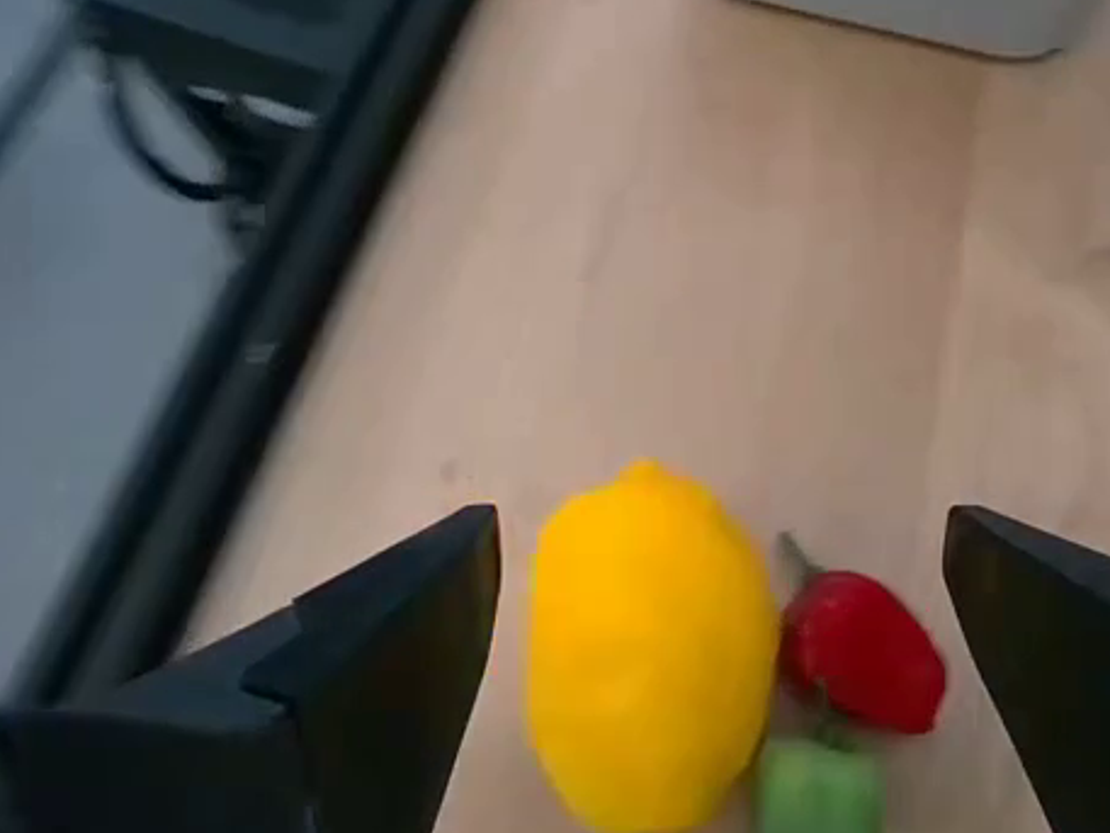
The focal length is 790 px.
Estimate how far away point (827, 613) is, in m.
0.155
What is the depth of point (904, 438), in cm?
19.1
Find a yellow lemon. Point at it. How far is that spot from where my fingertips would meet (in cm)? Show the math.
Where the fingertips would meet: pixel (733, 554), depth ≈ 11.0 cm
Yellow lemon: pixel (649, 603), depth ≈ 13.0 cm
Ahead = object depth - fingertip depth = 13.0 - 11.0 = 2.0 cm
Right of the fingertips ≈ -1.2 cm
Down from the fingertips ≈ 1.2 cm
Straight-line distance = √(ahead² + right² + down²) = √(2.0² + (-1.2)² + 1.2²) = 2.6 cm
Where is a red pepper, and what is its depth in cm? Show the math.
Position in the image: (861, 661)
Opposite edges: (823, 696), (881, 584)
Apparent span = √((881 - 823)² + (696 - 584)²) = 126 px
Actual span ≈ 2.5 cm
Depth = focal length × actual span / apparent span = 790 × 2.5 / 126 = 15.7 cm
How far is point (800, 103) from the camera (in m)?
0.228
